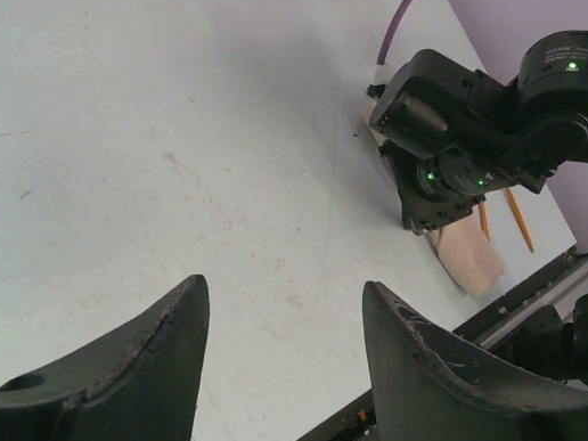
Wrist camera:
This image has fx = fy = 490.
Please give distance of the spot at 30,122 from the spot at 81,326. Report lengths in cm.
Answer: 16.4 centimetres
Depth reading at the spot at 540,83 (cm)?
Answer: 30.6 centimetres
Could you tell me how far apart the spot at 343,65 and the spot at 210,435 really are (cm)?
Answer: 45.0 centimetres
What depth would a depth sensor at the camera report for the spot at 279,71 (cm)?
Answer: 54.7 centimetres
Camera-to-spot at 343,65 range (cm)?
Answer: 61.2 centimetres
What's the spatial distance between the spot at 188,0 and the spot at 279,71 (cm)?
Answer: 11.9 centimetres
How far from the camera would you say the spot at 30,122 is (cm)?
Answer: 37.8 centimetres
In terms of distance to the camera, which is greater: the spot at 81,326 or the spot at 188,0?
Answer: the spot at 188,0
